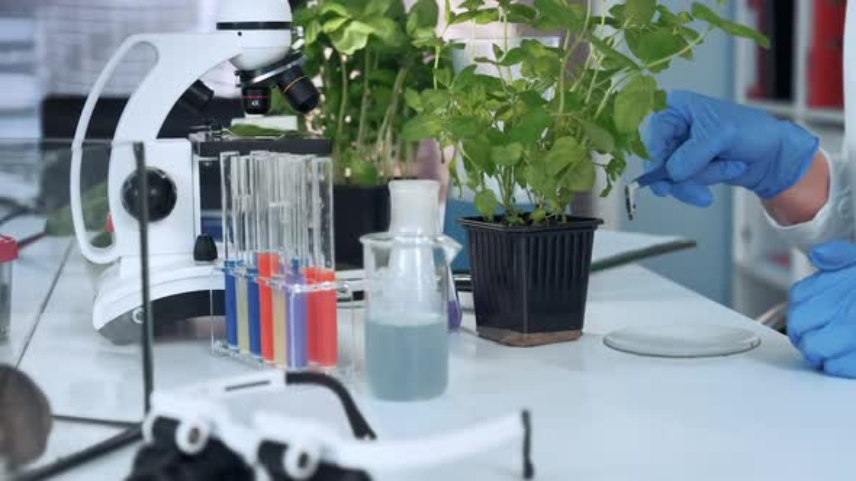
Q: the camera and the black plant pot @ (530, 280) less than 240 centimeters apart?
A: yep
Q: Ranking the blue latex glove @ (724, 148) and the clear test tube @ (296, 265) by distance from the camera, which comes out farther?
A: My answer is the blue latex glove.
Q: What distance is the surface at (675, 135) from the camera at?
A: 153 centimeters from the camera.
